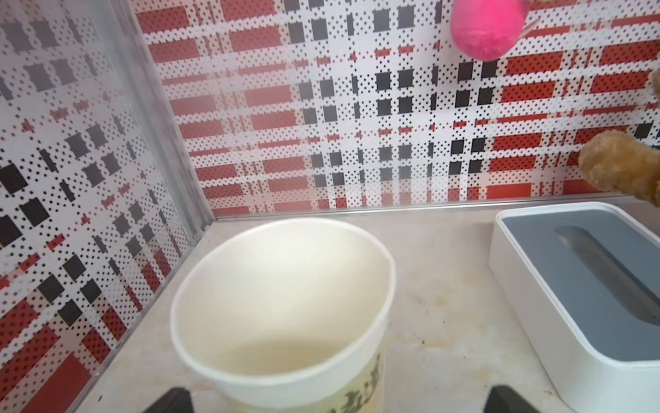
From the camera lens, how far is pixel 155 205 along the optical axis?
48.5 centimetres

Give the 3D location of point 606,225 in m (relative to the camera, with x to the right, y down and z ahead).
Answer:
(0.273, 0.018, 0.299)

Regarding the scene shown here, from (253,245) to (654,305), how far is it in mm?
289

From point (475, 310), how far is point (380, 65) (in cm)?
31.7

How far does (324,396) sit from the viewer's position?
3.93 inches

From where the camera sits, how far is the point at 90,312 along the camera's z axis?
36.4cm

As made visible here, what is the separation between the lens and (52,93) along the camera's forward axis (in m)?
0.35

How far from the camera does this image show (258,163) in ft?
1.71

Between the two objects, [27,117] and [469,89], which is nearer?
[27,117]

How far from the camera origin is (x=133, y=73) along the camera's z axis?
42.7 cm

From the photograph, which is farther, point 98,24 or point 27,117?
point 98,24

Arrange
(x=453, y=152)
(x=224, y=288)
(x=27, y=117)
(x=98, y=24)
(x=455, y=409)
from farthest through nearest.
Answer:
(x=453, y=152) > (x=98, y=24) > (x=27, y=117) > (x=455, y=409) > (x=224, y=288)

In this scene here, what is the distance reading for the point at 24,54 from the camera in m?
0.32

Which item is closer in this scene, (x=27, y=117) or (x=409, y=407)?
(x=409, y=407)

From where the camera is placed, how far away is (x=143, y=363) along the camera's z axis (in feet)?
1.01

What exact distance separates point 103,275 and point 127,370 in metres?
0.13

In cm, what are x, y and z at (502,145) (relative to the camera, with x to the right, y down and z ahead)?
(26.5, -8.7, 47.9)

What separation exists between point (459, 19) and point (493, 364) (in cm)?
30.7

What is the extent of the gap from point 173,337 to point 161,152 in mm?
440

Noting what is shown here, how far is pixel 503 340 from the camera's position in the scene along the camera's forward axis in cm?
27.3

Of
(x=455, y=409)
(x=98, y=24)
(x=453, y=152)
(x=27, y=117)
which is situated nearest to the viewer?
(x=455, y=409)

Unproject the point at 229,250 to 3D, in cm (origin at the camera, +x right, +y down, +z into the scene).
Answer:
(-4.8, 2.1, 15.1)

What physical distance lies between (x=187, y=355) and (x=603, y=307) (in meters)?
0.28
